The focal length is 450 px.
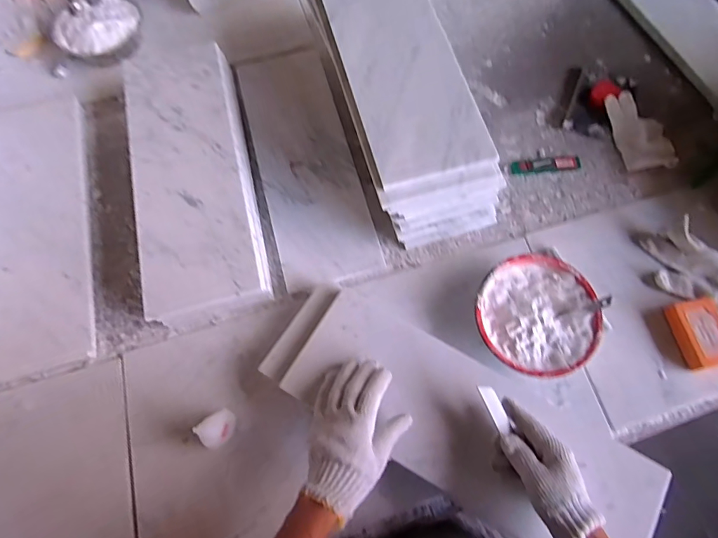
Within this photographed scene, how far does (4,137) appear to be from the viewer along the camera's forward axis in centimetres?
80.5

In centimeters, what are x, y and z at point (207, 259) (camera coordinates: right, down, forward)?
(-20.1, -1.3, 62.8)

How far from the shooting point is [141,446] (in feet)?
2.003

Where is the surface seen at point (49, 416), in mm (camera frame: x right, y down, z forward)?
(-406, 196, 637)

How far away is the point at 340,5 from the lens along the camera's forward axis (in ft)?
2.150

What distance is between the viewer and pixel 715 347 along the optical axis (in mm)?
559

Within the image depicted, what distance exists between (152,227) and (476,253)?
0.469 metres

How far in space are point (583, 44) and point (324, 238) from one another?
24.48 inches

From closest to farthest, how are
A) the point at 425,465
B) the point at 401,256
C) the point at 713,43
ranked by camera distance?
the point at 425,465
the point at 401,256
the point at 713,43

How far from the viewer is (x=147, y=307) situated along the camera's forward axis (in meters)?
0.610

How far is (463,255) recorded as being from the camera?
2.233 ft

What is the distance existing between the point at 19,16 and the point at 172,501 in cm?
93.5

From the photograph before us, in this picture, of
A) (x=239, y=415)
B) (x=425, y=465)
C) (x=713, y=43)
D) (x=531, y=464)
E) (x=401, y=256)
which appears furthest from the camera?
(x=713, y=43)

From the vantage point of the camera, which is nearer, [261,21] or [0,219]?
[0,219]

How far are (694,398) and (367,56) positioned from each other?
65.1 cm

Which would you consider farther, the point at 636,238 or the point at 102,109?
the point at 102,109

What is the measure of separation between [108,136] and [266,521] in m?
0.678

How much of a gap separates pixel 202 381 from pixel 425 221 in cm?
37.8

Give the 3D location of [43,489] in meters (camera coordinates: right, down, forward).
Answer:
(-0.393, 0.278, 0.605)

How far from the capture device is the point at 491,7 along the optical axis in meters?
0.867

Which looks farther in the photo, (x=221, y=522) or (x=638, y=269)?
(x=638, y=269)

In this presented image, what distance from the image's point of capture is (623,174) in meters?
0.704

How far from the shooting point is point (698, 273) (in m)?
0.605
